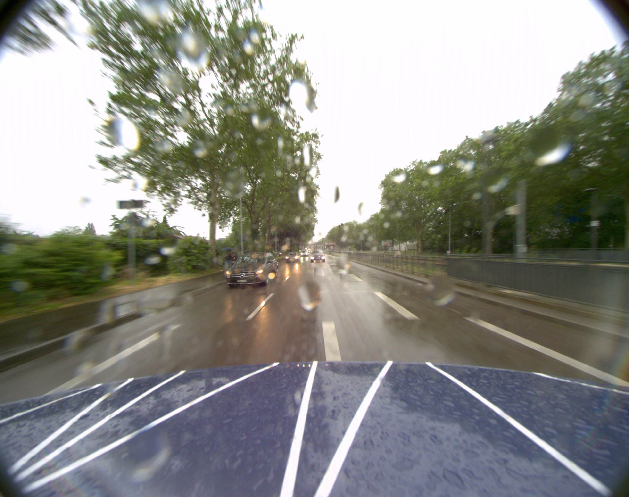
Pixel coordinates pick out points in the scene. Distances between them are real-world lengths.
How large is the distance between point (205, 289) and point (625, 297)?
11469 millimetres

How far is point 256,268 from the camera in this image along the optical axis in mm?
9813

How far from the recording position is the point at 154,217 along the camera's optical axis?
3307cm

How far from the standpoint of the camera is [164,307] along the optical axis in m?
6.70

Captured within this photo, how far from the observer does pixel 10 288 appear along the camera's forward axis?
206 inches

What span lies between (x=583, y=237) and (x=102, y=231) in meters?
68.5

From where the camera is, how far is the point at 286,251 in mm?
62258

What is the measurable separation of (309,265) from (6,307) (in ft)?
64.4

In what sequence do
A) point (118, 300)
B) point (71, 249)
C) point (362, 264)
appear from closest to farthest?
point (71, 249) → point (118, 300) → point (362, 264)

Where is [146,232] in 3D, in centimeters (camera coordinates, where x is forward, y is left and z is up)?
(3125, 2398, 263)

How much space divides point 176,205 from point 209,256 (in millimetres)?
5357

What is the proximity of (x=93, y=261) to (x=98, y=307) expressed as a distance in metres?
1.44

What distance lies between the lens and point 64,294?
21.3ft

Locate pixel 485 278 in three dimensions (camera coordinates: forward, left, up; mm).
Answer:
(6515, -5014, -815)

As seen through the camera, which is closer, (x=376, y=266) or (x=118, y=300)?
(x=118, y=300)

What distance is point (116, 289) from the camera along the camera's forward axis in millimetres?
8275

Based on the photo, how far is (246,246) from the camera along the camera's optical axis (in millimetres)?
23908

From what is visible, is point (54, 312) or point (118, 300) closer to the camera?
point (54, 312)

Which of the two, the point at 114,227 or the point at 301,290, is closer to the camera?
the point at 301,290

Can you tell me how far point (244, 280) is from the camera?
930 cm

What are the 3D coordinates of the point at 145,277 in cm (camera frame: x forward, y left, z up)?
(1020, 784, -122)

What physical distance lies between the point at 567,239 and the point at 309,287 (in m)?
43.3

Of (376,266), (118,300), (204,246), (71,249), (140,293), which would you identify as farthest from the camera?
(376,266)
